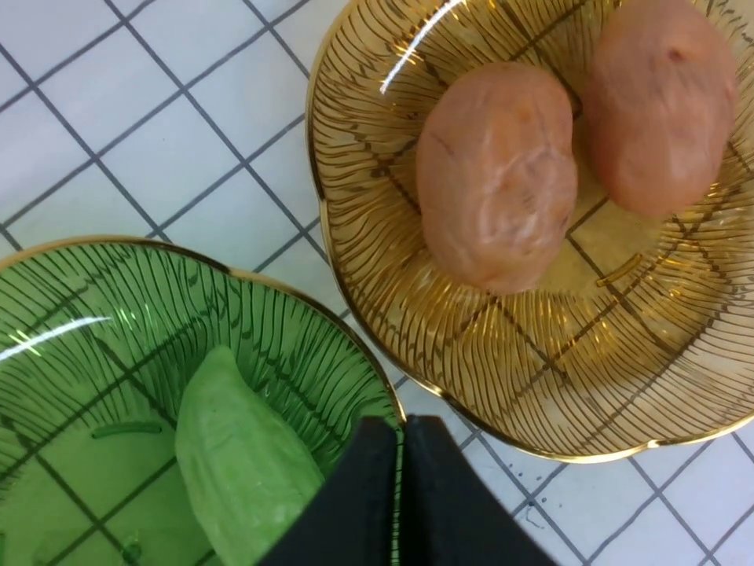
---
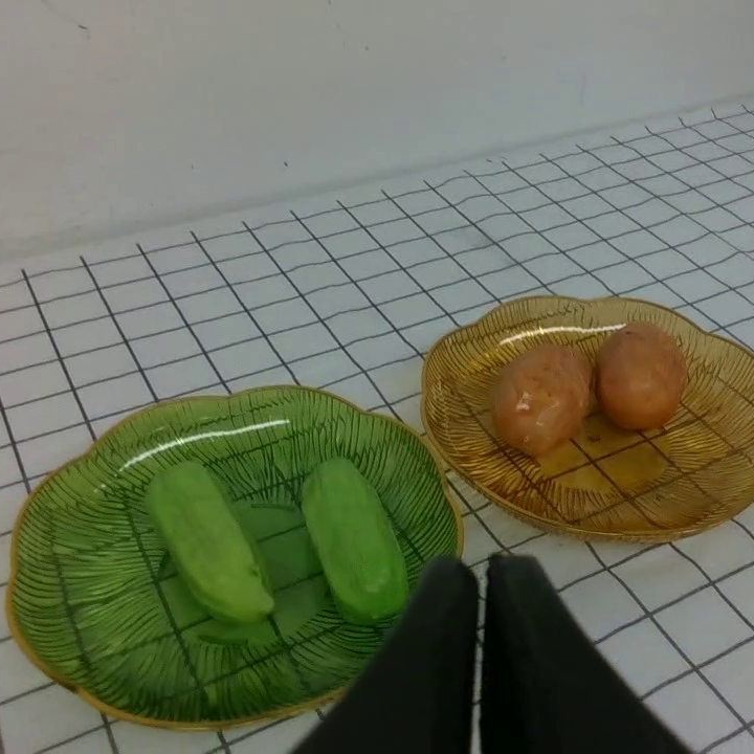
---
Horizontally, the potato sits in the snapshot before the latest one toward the right.
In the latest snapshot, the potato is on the right.
